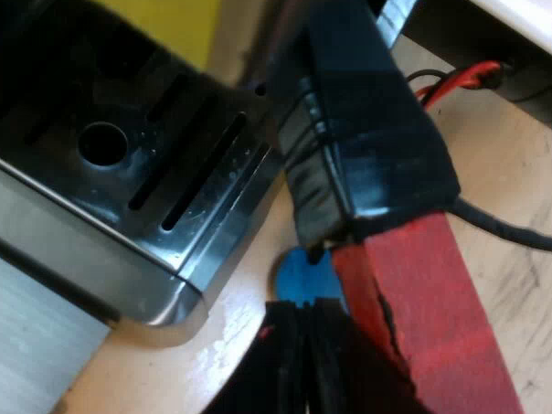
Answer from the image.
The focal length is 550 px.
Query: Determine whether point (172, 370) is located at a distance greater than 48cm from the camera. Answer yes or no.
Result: no
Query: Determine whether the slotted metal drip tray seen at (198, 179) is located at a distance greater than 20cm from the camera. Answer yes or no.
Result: yes
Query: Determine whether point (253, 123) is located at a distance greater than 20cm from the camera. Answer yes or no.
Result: yes
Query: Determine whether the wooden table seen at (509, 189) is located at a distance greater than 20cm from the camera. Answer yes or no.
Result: yes
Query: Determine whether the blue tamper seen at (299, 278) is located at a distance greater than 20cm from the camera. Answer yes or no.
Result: yes
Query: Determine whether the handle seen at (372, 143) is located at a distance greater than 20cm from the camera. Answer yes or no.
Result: no
